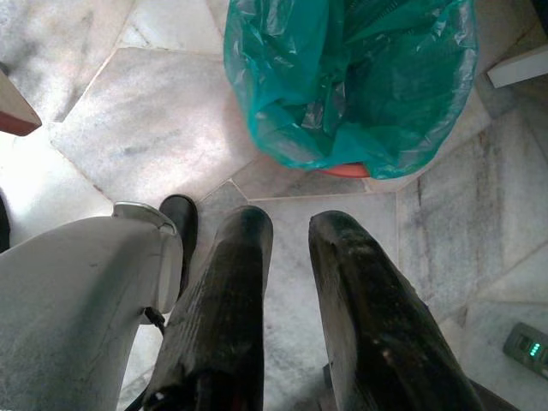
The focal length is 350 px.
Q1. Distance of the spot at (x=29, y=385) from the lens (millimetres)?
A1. 103 mm.

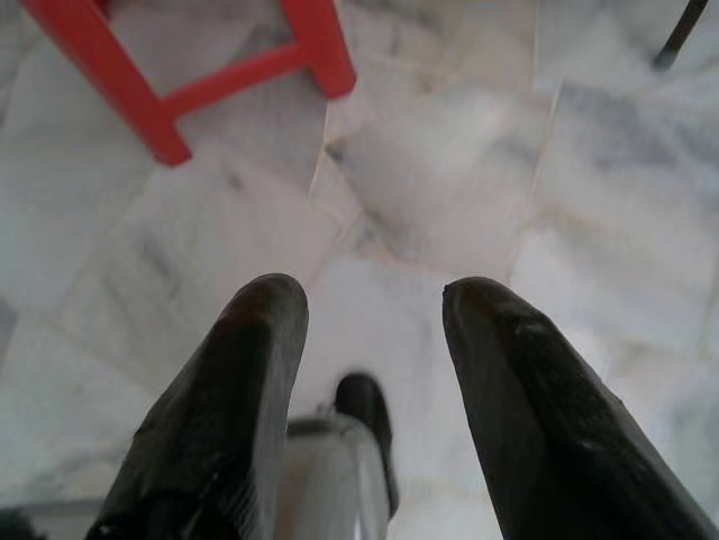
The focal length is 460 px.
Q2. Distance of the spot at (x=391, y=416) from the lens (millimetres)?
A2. 604 mm.

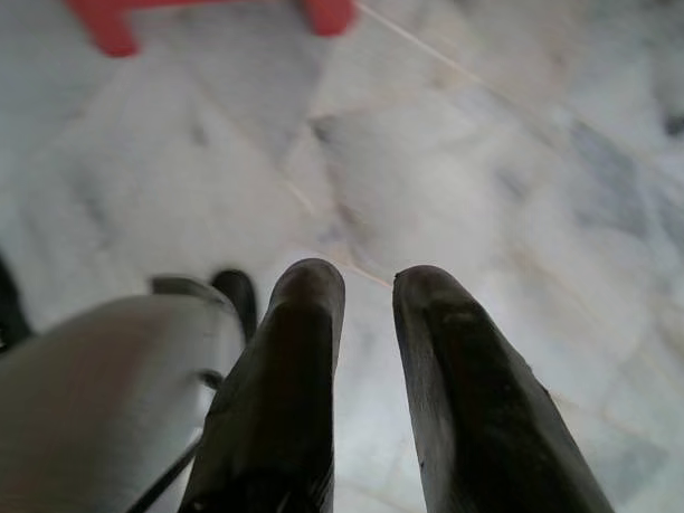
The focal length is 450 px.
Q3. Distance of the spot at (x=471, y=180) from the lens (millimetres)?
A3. 608 mm.

